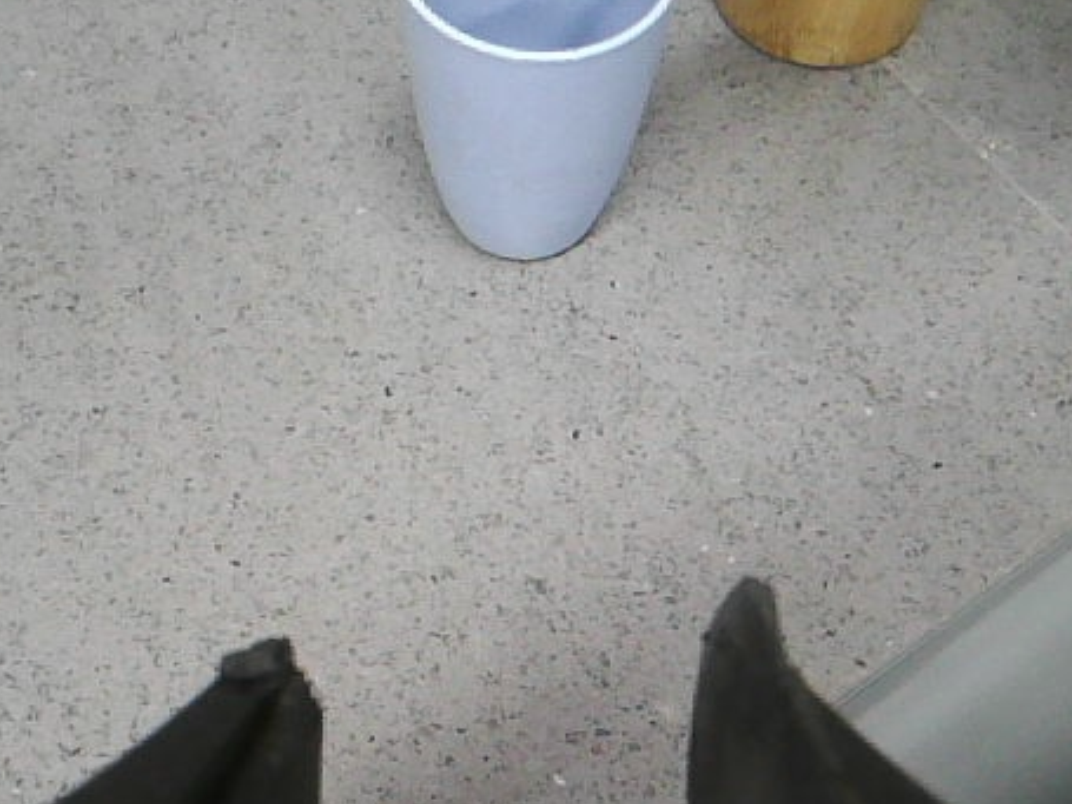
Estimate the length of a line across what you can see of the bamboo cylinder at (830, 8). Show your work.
Actual size ≈ 7.4 cm
Edge pixels: (719, 8), (922, 8)
Size in the image = 922 − 719 = 203 px
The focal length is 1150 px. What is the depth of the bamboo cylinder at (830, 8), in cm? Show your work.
Depth = focal length × actual size / size in the image = 1150 × 7.4 / 203 = 41.9 cm
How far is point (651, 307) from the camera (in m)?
0.390
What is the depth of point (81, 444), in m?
0.359
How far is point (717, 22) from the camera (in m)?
0.450
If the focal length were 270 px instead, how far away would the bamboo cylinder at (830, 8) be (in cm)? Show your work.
Depth = focal length × actual size / size in the image = 270 × 7.4 / 203 = 9.8 cm
